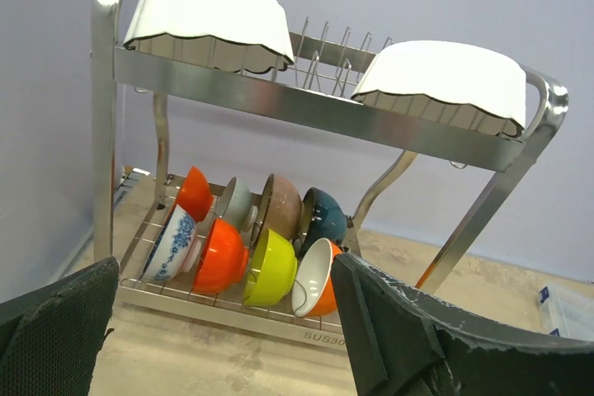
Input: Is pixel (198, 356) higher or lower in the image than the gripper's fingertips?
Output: lower
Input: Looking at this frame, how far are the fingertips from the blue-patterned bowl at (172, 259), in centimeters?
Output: 32.9 cm
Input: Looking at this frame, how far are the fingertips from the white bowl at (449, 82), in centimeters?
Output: 21.0 cm
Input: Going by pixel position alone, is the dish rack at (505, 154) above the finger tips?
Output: yes
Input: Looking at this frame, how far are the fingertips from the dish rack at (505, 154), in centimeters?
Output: 28.6 cm
